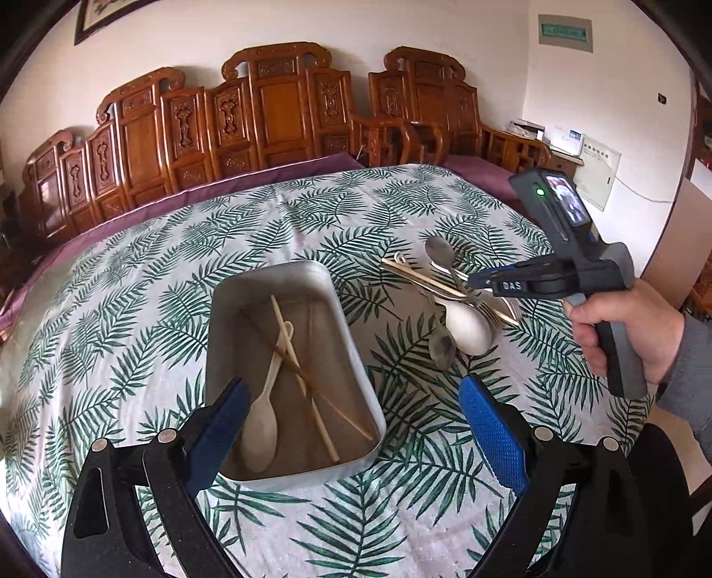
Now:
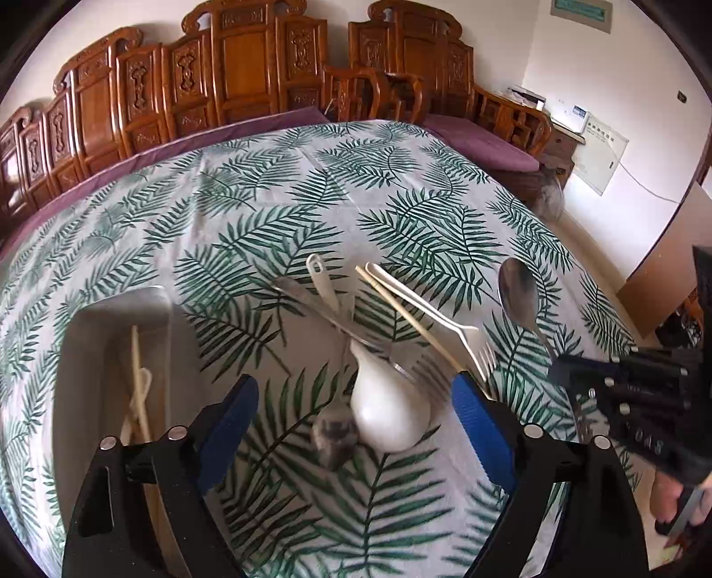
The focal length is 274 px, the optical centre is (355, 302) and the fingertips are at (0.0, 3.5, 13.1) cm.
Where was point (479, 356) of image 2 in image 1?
[512, 309]
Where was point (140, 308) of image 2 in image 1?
[295, 277]
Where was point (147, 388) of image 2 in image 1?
[292, 333]
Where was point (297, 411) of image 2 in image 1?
[410, 339]
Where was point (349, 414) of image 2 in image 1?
[449, 334]
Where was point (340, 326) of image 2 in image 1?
[430, 289]
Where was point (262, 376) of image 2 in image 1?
[382, 322]
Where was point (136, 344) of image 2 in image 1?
[277, 307]
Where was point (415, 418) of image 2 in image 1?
[487, 335]
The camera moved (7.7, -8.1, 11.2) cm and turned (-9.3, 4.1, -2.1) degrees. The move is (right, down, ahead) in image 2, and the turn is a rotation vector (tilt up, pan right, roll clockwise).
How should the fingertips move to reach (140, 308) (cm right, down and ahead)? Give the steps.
In image 1: (295, 277)
Lens distortion: too large to triangulate
Estimated depth ≈ 16.8 cm
Right of the camera ≈ -17.1 cm
Down from the camera ≈ 0.4 cm
Offset = (right, down, depth) - fingertips = (-17.1, 0.4, 16.8) - (0.0, 3.5, 13.1) = (-17.1, -3.1, 3.7) cm
If I closed now, would that point be between the fingertips? no
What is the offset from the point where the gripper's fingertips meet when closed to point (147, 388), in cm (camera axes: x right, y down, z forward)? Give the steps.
In image 1: (292, 333)
Lens distortion: too large to triangulate
Estimated depth ≈ 16.1 cm
Right of the camera ≈ -16.3 cm
Down from the camera ≈ 6.7 cm
Offset = (right, down, depth) - fingertips = (-16.3, 6.7, 16.1) - (0.0, 3.5, 13.1) = (-16.3, 3.2, 3.0) cm
If I closed now, would that point be between the fingertips? no
